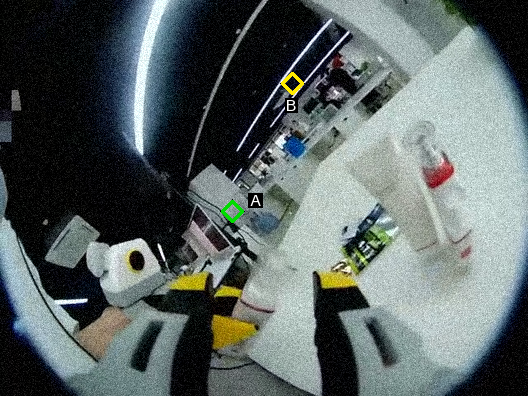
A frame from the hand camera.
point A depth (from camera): 470 cm
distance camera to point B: 480 cm
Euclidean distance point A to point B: 450 cm
